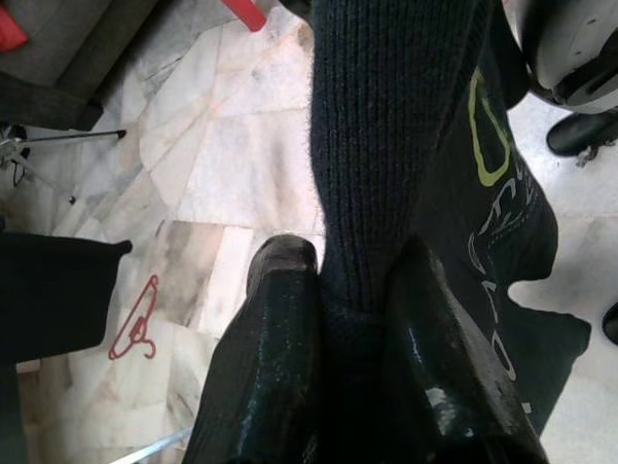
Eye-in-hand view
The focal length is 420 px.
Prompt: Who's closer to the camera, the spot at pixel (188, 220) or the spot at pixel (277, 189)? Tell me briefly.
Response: The spot at pixel (277, 189).

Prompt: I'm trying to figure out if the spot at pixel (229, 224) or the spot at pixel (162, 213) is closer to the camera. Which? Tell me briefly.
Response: Closer: the spot at pixel (229, 224)

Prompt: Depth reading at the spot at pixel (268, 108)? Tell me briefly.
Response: Roughly 108.2 centimeters.

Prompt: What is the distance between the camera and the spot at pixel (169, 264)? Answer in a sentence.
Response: It's 122.9 centimeters away.

